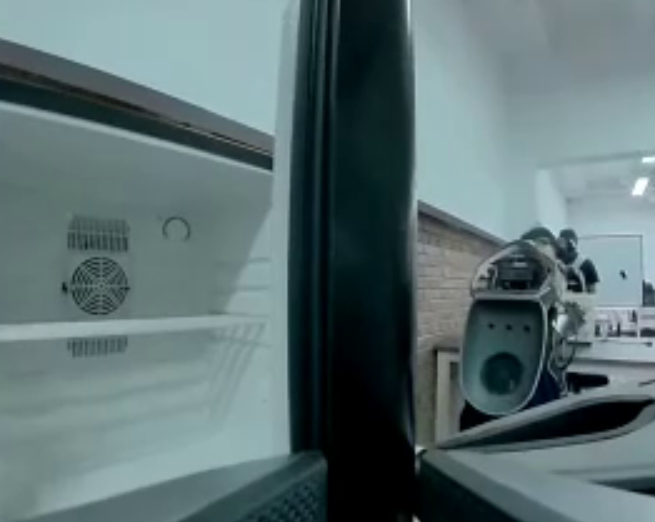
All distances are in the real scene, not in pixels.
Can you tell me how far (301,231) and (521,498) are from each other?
0.278ft

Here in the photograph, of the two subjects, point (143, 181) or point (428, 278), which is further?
point (428, 278)

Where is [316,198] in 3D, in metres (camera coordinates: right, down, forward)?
(-0.003, -0.017, 0.103)

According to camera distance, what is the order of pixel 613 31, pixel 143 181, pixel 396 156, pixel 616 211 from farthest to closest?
1. pixel 616 211
2. pixel 613 31
3. pixel 143 181
4. pixel 396 156

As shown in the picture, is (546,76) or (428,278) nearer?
(428,278)

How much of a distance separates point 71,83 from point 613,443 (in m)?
0.862

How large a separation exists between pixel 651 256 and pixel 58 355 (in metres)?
5.121

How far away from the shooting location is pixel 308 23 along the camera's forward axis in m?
0.105

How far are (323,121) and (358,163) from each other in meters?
0.016

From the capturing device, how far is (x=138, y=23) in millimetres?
641

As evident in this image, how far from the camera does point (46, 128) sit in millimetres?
313

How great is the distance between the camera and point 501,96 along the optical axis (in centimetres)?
271.7

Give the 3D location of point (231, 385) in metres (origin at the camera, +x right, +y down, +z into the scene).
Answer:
(-0.177, 0.226, 0.666)

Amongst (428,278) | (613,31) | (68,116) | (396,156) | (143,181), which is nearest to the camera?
(396,156)

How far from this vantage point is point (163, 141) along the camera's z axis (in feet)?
1.279

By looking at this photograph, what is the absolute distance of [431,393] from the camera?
1.847m

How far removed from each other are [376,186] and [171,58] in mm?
793

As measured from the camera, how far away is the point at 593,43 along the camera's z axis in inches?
90.47

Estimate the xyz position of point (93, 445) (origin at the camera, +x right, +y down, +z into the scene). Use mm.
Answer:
(-348, 267, 486)

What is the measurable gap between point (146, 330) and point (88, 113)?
333 millimetres

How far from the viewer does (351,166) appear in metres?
0.102

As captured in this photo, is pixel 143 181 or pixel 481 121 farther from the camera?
pixel 481 121

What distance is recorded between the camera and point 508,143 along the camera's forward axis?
9.306 feet
